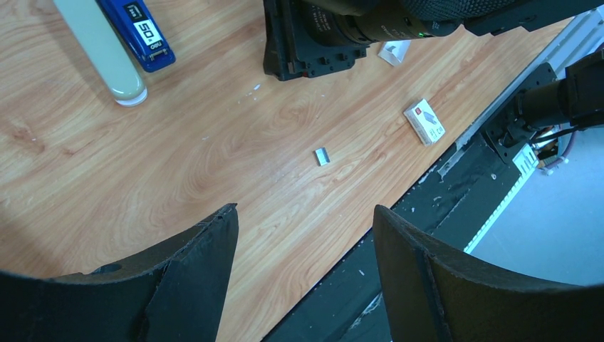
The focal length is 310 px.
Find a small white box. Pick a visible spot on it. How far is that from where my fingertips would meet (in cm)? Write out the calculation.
Where the fingertips would meet: pixel (304, 210), depth ≈ 14.9 cm
Small white box: pixel (420, 114), depth ≈ 39.2 cm
Ahead = object depth − fingertip depth = 39.2 − 14.9 = 24.3 cm
Right of the fingertips ≈ 14.6 cm
Down from the fingertips ≈ -9.3 cm
Distance = √(ahead² + right² + down²) = √(24.3² + 14.6² + (-9.3)²) = 29.8 cm
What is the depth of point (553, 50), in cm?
53.0
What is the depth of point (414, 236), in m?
0.10
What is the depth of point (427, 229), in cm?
40.3
